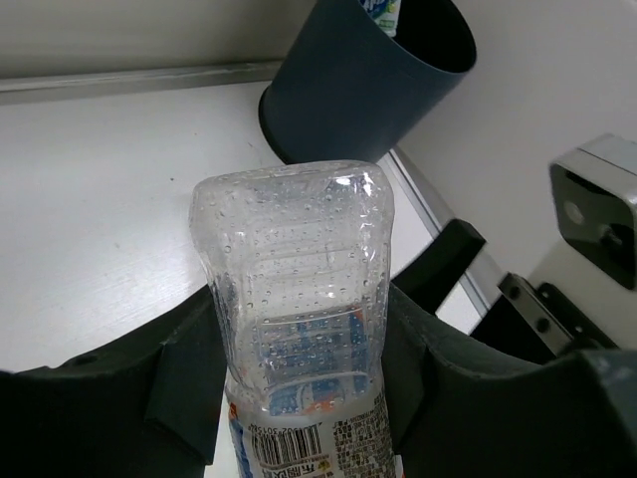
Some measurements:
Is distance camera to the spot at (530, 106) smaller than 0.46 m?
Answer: no
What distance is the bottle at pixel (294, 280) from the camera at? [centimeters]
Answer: approximately 12.0 cm
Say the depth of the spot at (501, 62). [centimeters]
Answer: approximately 64.1 cm
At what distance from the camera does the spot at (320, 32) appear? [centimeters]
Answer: approximately 49.1 cm
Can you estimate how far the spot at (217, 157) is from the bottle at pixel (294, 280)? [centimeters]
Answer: approximately 49.4 cm
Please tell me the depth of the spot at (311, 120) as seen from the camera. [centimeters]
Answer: approximately 55.8 cm
